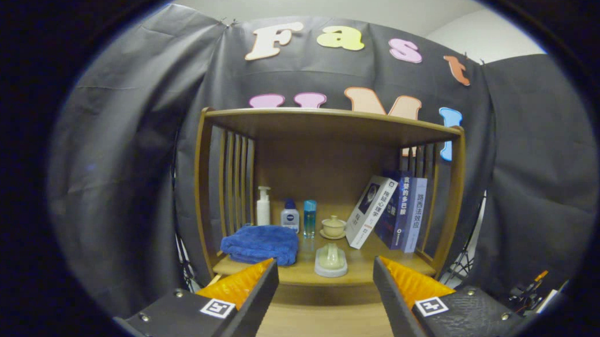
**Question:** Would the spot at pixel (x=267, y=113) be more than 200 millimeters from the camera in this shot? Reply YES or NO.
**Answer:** YES

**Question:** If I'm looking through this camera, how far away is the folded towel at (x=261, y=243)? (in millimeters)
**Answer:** 397 millimeters

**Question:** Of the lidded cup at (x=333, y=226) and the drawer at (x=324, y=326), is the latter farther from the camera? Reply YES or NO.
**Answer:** NO

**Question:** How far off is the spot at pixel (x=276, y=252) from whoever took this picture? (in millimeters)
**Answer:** 379 millimeters

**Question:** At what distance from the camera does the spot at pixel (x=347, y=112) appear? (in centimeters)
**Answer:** 32.6 centimeters

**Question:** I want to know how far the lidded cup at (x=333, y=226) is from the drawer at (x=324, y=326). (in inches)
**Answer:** 13.6 inches

